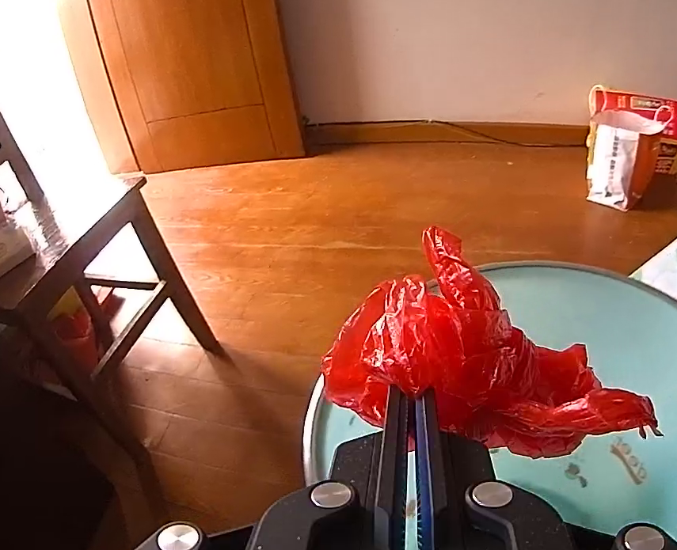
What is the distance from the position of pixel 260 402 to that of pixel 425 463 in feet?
3.158

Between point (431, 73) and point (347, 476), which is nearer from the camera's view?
point (347, 476)

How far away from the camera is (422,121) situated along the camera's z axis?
1.753m

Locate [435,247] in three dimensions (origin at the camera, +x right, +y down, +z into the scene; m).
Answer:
(0.027, -0.008, 0.134)

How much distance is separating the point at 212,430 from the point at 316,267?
21.14 inches

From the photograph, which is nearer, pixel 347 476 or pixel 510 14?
pixel 347 476

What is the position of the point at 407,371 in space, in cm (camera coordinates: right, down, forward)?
(1.6, 2.3, 11.6)

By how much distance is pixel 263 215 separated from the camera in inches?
61.88

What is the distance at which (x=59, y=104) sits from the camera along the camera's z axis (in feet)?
7.219

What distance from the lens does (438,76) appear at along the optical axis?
1623 mm

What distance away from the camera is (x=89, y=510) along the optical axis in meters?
0.818

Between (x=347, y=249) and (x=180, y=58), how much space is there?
1031 millimetres

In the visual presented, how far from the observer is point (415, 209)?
145.8cm

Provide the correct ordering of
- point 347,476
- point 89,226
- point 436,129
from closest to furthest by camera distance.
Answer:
point 347,476, point 89,226, point 436,129

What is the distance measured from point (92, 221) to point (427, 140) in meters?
1.312

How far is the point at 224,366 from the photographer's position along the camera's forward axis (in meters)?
1.102

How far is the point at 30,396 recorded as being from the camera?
0.810 m

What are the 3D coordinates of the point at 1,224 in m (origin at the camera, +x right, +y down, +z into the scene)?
(-0.452, -0.066, 0.534)

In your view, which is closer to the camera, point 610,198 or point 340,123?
point 610,198

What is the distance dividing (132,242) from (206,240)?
273 mm

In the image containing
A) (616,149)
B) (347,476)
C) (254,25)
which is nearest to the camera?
(347,476)

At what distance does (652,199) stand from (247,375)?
1293mm

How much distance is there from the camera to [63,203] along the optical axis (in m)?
0.923
